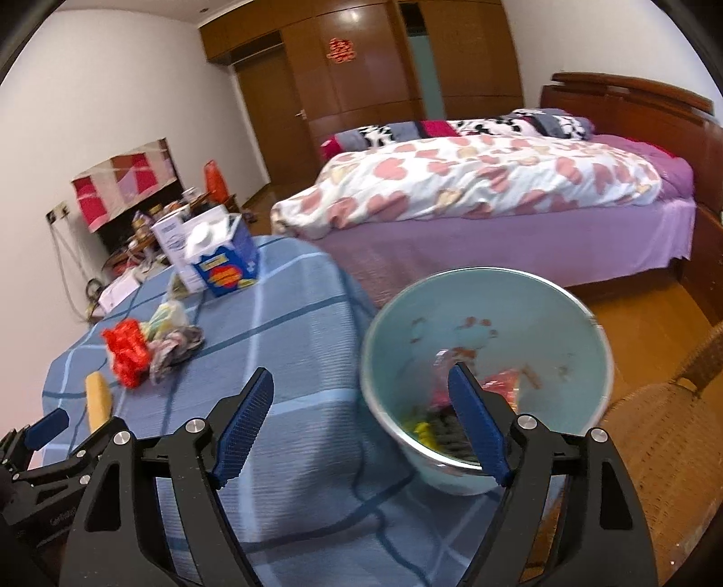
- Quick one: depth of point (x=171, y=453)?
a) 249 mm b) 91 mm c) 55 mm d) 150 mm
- c
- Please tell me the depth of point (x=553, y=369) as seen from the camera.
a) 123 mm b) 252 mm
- b
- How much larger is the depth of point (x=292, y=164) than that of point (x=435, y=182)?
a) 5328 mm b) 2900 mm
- b
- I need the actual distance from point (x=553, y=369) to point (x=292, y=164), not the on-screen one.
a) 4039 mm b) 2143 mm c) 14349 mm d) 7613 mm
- a
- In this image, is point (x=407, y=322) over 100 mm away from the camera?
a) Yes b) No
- a
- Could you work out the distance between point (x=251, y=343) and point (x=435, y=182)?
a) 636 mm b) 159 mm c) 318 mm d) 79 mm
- a
